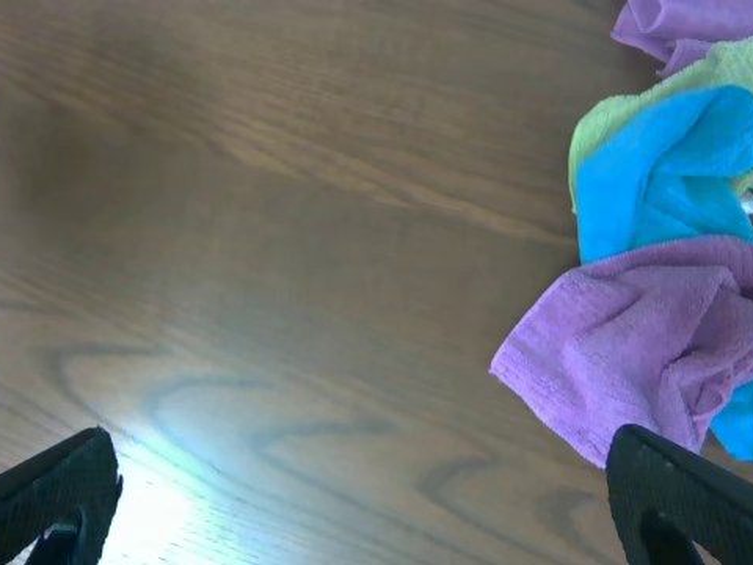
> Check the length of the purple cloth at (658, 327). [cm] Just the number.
18.9
